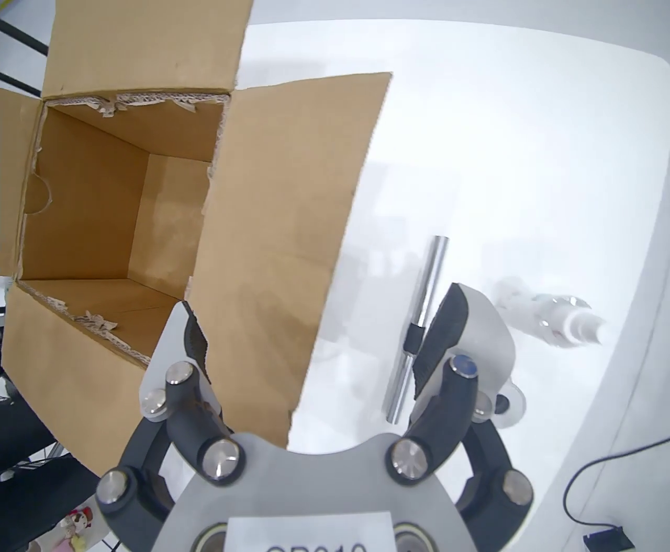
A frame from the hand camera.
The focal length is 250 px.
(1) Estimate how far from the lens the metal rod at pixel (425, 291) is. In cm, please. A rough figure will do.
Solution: 29 centimetres.
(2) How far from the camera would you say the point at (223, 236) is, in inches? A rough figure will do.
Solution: 7 inches.
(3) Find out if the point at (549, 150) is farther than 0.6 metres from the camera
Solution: No.
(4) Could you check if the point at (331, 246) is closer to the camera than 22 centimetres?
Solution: Yes.
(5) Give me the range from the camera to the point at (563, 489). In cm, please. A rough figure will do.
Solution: 26 centimetres.
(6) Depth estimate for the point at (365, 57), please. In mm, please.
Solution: 307 millimetres.
